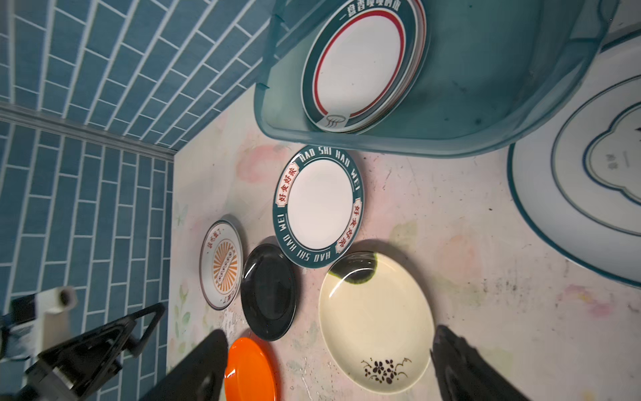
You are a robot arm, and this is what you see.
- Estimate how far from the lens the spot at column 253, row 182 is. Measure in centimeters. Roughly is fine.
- 48 cm
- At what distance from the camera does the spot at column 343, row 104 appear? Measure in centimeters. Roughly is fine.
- 33 cm
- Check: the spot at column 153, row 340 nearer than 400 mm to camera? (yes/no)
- No
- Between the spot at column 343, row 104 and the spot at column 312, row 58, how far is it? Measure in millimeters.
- 103 mm
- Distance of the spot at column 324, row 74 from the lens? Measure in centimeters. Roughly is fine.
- 35 cm
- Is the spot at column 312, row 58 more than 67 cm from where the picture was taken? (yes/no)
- No
